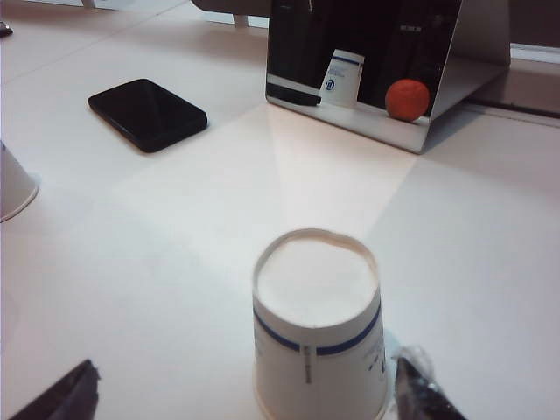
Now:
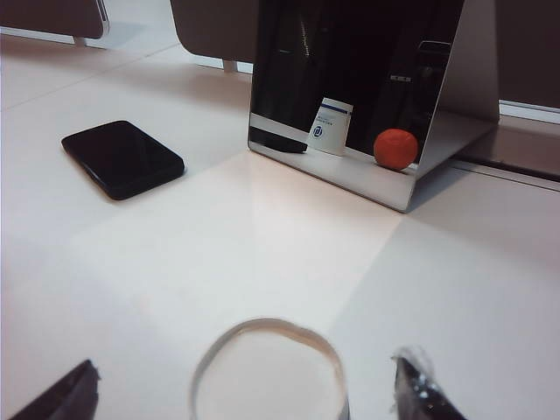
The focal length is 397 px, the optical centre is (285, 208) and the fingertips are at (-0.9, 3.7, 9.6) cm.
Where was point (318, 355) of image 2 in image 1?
[354, 255]
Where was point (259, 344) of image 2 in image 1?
[303, 249]
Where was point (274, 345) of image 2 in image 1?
[316, 248]
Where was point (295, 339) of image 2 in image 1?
[333, 244]
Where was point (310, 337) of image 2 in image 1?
[346, 241]
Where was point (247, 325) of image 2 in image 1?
[291, 235]
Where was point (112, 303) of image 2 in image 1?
[158, 241]
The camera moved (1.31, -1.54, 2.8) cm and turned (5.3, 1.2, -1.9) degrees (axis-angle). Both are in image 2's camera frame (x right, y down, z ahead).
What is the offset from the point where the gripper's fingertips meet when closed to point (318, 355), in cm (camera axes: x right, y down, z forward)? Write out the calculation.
Match in image 1: (354, 255)
Lens distortion: small
With the camera's turn undone = (354, 255) rotated by (-5.3, -1.2, 1.9) degrees = (344, 295)
Disparity in y = 295 - 355 = -60 px
Pixels from centre = 295 - 208 = 87 px
Depth = (focal length × move down - pixels from centre × move ahead) / disparity = (397 × (-1.54) - 87 × 2.8) / (-60) = (-611.38 - 243.6) / (-60) = -854.98 / (-60) = 14.2 cm
Right of the camera = (x - centre x) × depth / focal length = (318 - 285) × 14.2 / 397 = 1.2 cm
Down from the camera = (y - centre y) × depth / focal length = (355 - 208) × 14.2 / 397 = 5.3 cm
From the fingertips = (right, down, depth) - fingertips = (1.2, 5.3, 14.2) - (-0.9, 3.7, 9.6) = (2.1, 1.6, 4.6) cm
Between the fingers? no
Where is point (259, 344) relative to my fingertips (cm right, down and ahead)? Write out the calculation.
Match in image 1: (303, 249)
Lens distortion: small
With the camera's turn undone = (303, 249) rotated by (-5.3, -1.2, 1.9) degrees = (293, 287)
Disparity in y = 287 - 344 = -57 px
Pixels from centre = 287 - 208 = 79 px
Depth = (focal length × move down - pixels from centre × move ahead) / disparity = (397 × (-1.54) - 79 × 2.8) / (-57) = (-611.38 - 221.2) / (-57) = -832.58 / (-57) = 14.6 cm
Right of the camera = (x - centre x) × depth / focal length = (259 - 285) × 14.6 / 397 = -1.0 cm
Down from the camera = (y - centre y) × depth / focal length = (344 - 208) × 14.6 / 397 = 5.0 cm
From the fingertips = (right, down, depth) - fingertips = (-1.0, 5.0, 14.6) - (-0.9, 3.7, 9.6) = (-0.1, 1.3, 5.0) cm
Between the fingers? no
